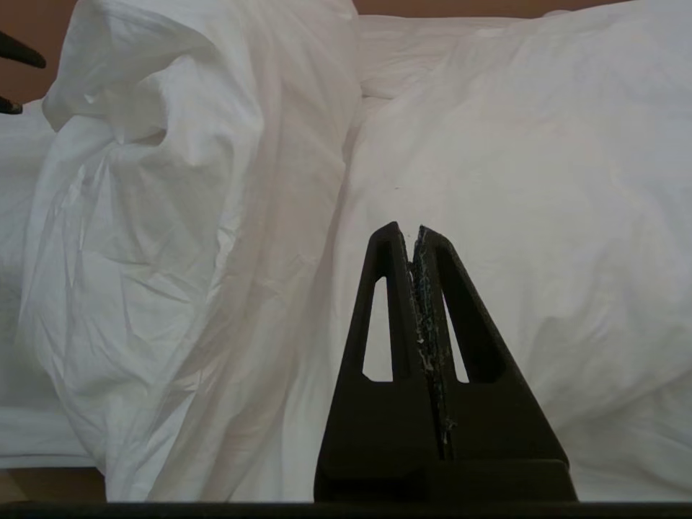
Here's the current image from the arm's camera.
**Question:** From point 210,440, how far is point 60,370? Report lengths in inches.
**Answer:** Just about 4.1 inches.

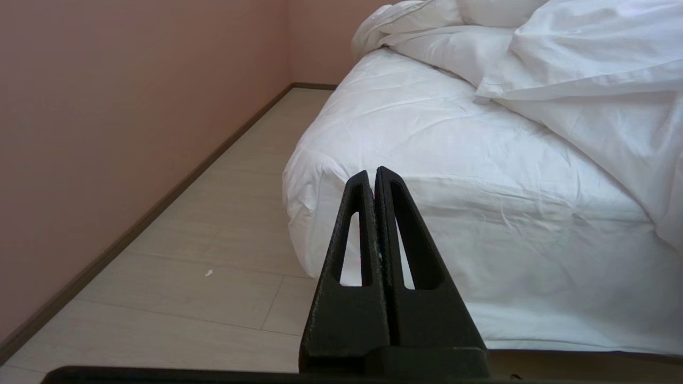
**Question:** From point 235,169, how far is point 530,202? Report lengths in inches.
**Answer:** Just about 54.2 inches.

